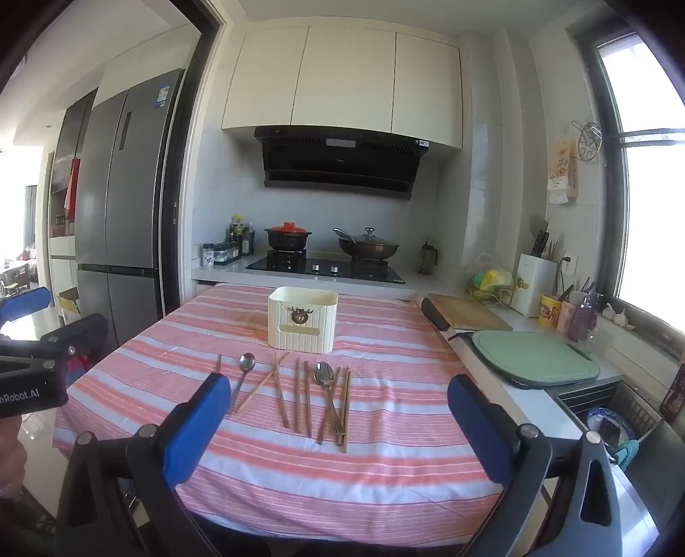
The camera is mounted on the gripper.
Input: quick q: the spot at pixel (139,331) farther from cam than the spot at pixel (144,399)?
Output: Yes.
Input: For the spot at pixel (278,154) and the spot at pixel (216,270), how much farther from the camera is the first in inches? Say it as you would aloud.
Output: Seven inches.
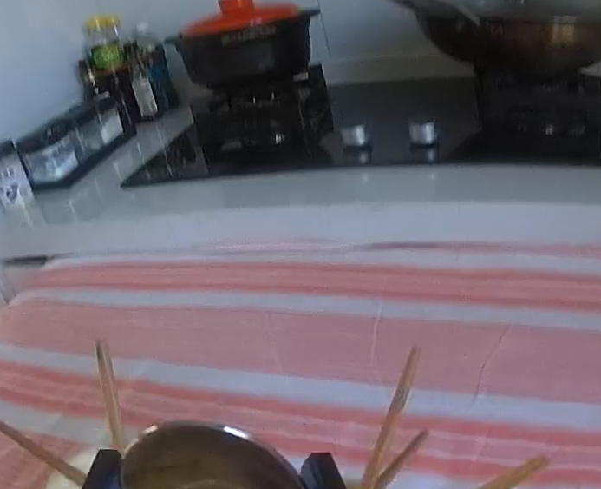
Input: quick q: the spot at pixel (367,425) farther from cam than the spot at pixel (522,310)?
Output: No.
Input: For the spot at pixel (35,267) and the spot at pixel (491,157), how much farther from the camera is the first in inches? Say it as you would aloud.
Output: Five inches.
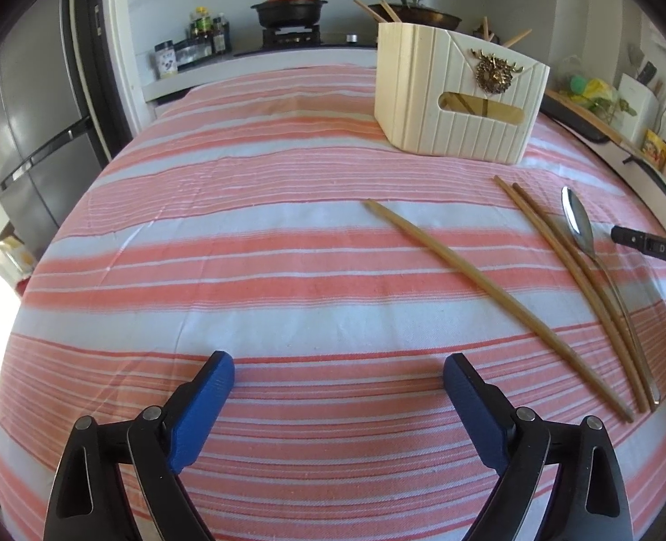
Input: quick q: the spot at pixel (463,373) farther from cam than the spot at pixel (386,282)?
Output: No.
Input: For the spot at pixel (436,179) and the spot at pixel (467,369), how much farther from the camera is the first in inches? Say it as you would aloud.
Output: Four inches.
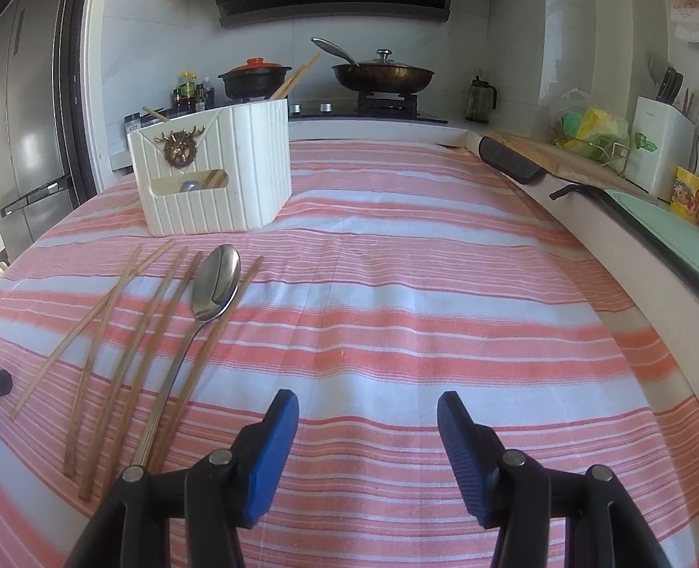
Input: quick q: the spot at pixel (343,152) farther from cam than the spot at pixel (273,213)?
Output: Yes.
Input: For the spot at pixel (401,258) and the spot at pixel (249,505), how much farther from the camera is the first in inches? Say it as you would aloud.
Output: Eight inches.
